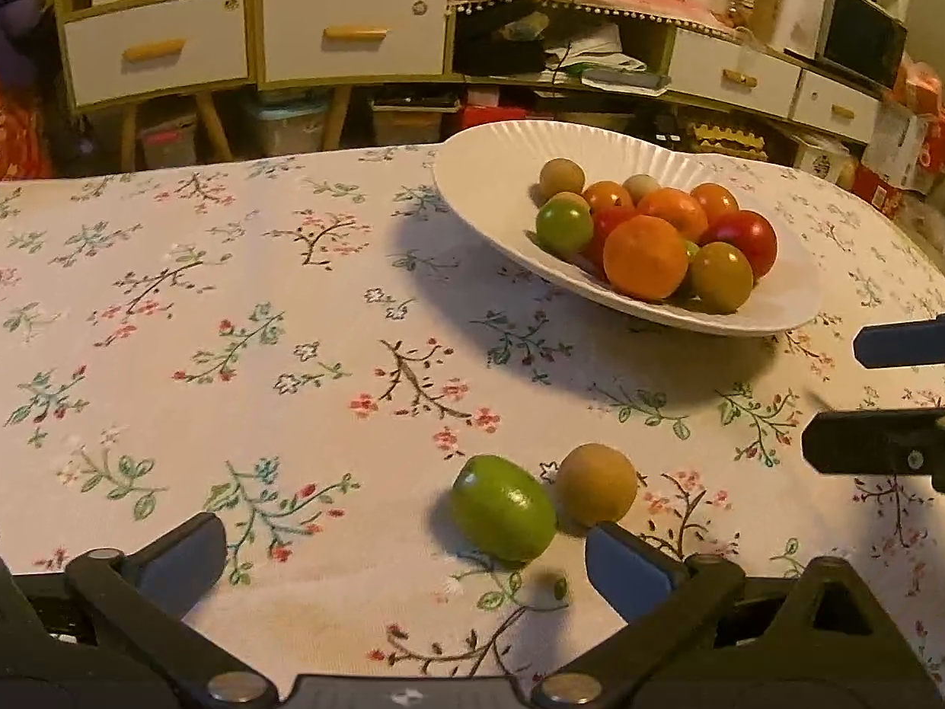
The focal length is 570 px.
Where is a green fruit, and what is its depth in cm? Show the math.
Location: (505, 515)
Opposite edges: (456, 480), (550, 542)
Apparent size = sqrt((550 - 456)**2 + (542 - 480)**2) = 113 px
True size ~ 3.3 cm
Distance = focal length * true size / apparent size = 570 * 3.3 / 113 = 16.6 cm
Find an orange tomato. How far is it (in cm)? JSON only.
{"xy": [644, 250], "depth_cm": 21.1}
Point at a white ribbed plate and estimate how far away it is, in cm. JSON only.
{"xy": [488, 167], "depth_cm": 28.5}
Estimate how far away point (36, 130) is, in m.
0.963
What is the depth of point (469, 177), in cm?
26.8
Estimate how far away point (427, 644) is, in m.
0.146
